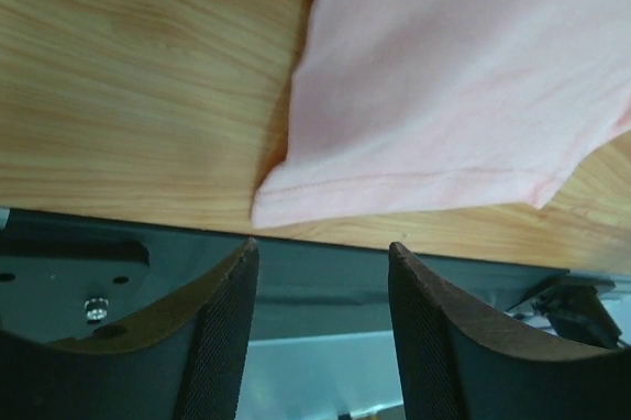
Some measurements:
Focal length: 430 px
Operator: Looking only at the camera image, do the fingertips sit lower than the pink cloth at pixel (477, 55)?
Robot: Yes.
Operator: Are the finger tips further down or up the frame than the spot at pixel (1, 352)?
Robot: The finger tips are further up in the frame.
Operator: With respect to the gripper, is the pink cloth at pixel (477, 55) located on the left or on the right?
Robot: That's right.
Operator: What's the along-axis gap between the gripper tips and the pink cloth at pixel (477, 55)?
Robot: About 5.5cm, forward only.
